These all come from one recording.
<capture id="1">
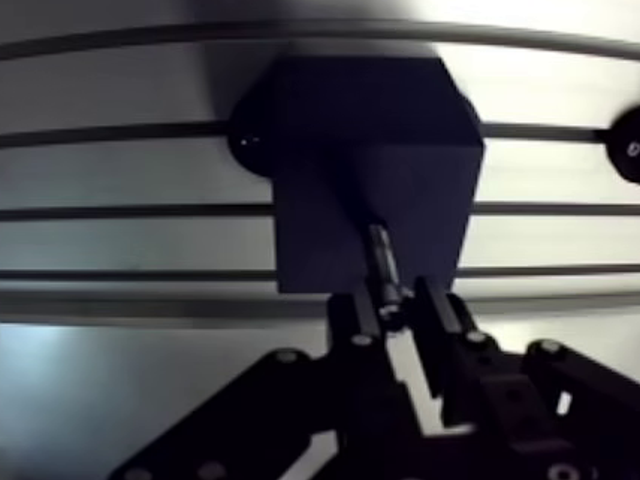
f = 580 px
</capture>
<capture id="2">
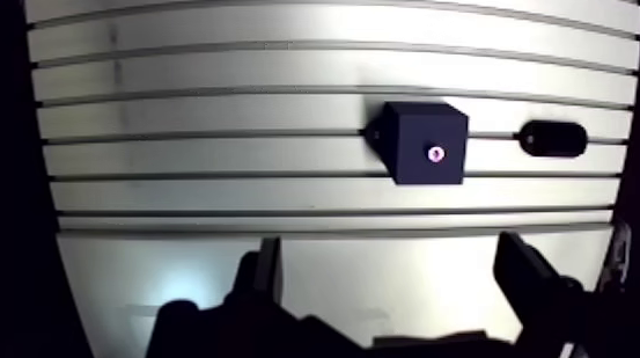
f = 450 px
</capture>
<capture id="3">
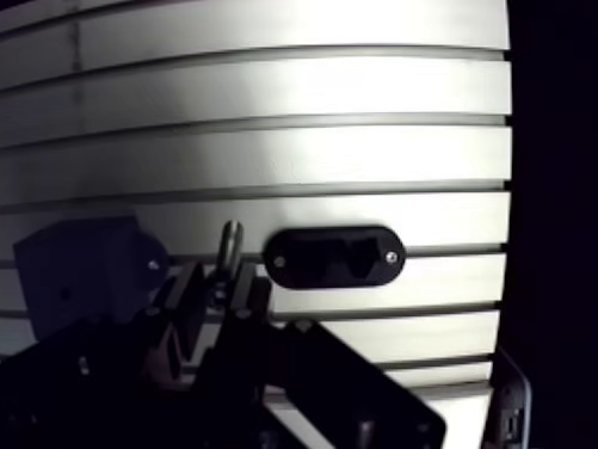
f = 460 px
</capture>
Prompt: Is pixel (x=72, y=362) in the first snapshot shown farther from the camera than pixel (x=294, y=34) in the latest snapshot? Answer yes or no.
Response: Yes

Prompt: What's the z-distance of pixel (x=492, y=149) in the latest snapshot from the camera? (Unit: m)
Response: 0.319 m

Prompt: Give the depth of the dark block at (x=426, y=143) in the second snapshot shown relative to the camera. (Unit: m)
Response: 0.440 m

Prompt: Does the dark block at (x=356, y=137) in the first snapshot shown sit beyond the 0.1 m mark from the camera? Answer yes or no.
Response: Yes

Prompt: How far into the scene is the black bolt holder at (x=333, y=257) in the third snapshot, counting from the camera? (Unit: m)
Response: 0.316 m

